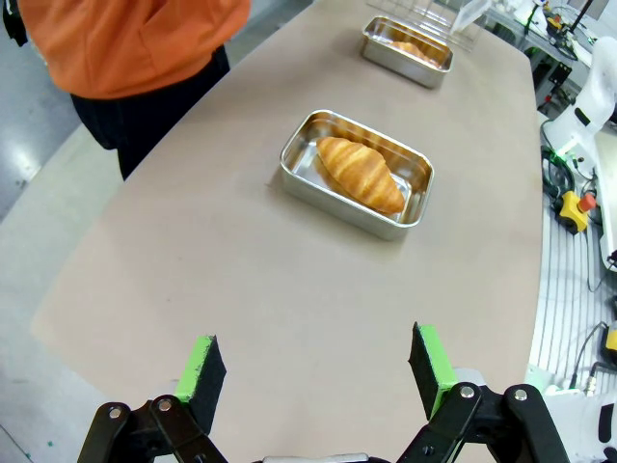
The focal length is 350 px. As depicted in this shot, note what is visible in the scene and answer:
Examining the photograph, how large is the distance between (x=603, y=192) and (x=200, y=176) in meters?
1.03

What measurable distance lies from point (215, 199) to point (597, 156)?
41.80 inches

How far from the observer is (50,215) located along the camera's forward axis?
1.18 m

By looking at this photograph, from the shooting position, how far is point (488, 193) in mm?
519

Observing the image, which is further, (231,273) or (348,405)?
(231,273)

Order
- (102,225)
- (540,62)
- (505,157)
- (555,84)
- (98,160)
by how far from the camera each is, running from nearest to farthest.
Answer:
(102,225) → (505,157) → (98,160) → (555,84) → (540,62)

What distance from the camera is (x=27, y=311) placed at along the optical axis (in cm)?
101.6

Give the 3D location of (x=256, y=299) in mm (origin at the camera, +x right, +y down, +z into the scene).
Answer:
(-65, 55, 379)

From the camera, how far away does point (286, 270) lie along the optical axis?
0.40m

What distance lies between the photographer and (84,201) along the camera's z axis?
4.046 ft

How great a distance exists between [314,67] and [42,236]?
1297 millimetres

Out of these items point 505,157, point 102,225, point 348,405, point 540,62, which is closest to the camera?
point 348,405

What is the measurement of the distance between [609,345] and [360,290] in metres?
0.65

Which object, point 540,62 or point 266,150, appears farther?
point 540,62

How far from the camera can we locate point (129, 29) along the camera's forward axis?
0.33m

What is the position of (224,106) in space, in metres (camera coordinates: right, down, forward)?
(-0.140, -0.219, 0.490)

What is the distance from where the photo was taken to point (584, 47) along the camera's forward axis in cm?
133.7

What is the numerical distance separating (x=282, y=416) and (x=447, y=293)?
254 mm

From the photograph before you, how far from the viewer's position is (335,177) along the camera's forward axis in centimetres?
44.7

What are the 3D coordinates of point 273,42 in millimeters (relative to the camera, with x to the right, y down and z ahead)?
(-81, -397, 586)

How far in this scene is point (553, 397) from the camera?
473 millimetres

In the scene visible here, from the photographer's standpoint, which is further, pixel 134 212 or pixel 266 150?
pixel 266 150

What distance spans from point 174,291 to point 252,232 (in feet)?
0.38
